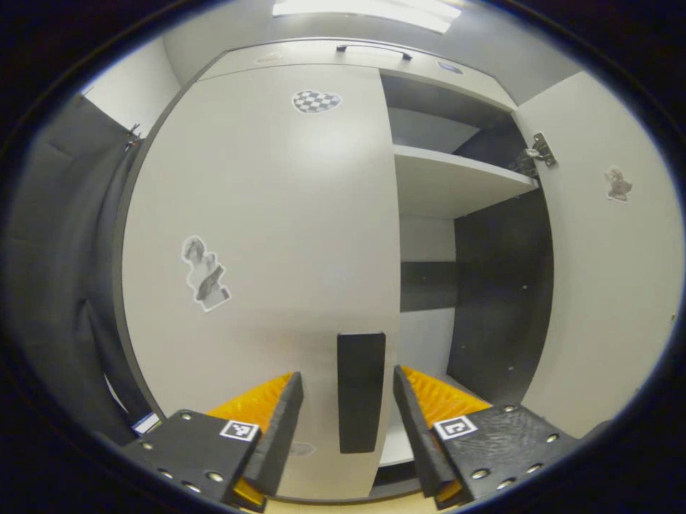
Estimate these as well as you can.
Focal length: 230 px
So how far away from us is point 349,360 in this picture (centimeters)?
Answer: 12.8 centimeters.
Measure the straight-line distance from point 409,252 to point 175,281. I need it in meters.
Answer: 0.428 meters.
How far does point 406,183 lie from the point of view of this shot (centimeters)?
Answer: 29.5 centimeters.
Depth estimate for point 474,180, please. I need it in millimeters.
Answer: 262 millimeters.
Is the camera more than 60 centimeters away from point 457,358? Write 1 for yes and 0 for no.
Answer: 0
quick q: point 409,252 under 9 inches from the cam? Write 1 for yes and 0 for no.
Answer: 0
